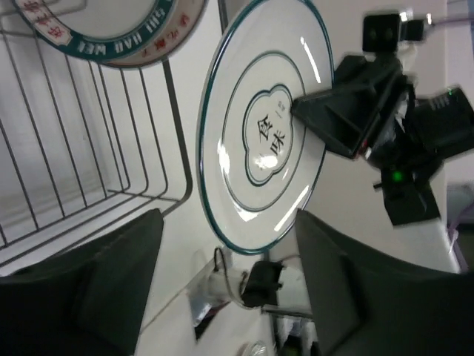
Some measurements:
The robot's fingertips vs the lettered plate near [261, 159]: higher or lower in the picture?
lower
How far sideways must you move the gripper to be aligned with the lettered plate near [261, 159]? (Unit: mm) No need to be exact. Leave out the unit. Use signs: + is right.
22
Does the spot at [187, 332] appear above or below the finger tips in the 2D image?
below
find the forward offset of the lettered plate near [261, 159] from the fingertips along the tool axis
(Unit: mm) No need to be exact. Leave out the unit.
55
